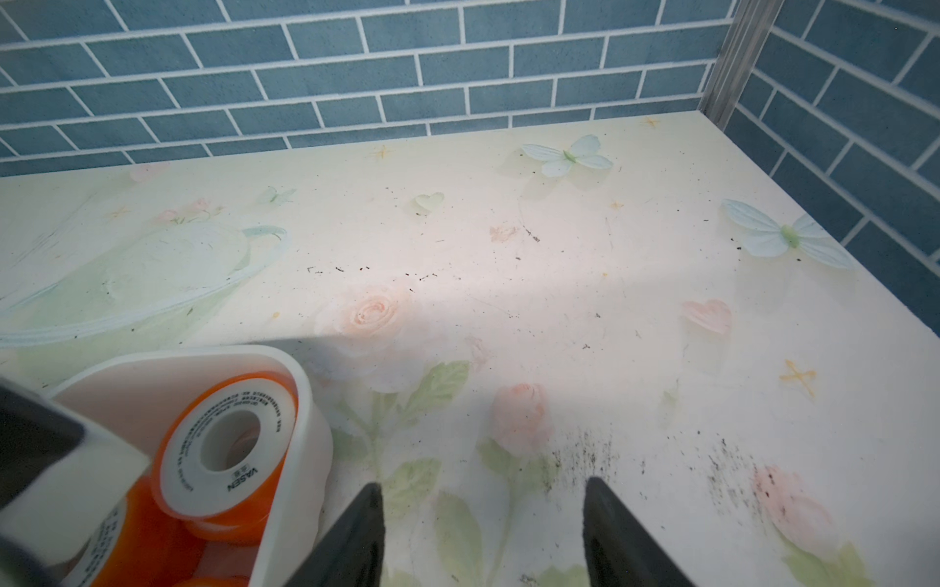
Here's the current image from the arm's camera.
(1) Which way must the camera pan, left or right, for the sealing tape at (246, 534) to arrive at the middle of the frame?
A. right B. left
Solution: B
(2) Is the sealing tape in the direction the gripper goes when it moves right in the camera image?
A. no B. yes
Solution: A
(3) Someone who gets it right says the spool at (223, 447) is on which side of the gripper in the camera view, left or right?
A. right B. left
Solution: B
